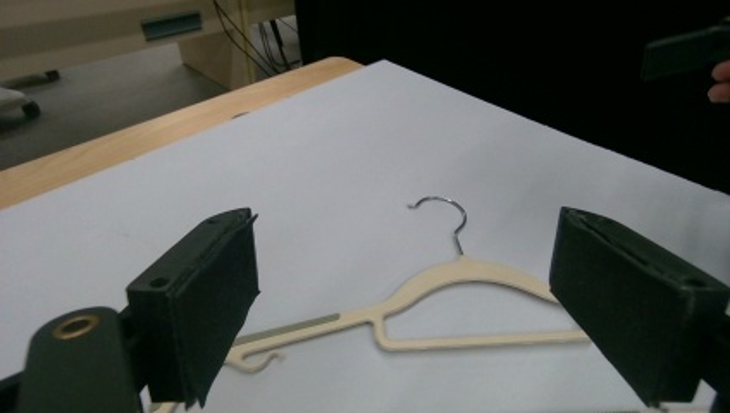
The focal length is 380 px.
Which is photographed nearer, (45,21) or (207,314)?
(207,314)

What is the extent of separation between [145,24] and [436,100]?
1.212m

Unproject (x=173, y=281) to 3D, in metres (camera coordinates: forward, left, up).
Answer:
(0.063, 0.033, -0.013)

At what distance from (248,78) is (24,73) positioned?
2.468 ft

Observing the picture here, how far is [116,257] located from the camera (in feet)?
0.929

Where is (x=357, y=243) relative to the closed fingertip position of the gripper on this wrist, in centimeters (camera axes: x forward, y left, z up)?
(19.7, 1.6, -2.3)

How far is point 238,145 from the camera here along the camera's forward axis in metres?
0.399

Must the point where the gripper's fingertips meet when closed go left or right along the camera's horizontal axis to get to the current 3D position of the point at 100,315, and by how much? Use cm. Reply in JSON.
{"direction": "left", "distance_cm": 5.4}

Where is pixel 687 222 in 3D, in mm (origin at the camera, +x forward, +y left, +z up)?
(352, -306, -15)

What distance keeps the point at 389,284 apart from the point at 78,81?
2.051 m

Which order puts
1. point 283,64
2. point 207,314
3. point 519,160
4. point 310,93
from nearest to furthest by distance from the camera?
point 207,314, point 519,160, point 310,93, point 283,64

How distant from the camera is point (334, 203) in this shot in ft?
1.131

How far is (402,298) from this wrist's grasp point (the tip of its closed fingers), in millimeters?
166

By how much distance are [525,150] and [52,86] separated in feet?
6.723

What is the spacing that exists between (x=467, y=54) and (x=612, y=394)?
37.39 inches

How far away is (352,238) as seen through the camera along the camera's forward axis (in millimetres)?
314

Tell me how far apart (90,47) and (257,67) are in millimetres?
626

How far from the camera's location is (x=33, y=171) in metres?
0.375

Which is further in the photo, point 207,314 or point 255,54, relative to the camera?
point 255,54

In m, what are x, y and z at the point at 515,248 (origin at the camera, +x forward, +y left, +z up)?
(0.318, -0.128, -0.036)

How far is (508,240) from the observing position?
32.5 cm

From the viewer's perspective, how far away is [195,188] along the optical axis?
34.5cm

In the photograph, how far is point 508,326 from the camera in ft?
0.862

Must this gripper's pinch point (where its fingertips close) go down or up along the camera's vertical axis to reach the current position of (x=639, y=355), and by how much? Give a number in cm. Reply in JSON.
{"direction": "down", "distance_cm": 2.0}

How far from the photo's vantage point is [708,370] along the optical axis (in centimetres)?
6.2

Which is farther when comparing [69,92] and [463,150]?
[69,92]

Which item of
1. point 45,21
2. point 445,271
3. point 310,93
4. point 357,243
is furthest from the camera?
point 45,21
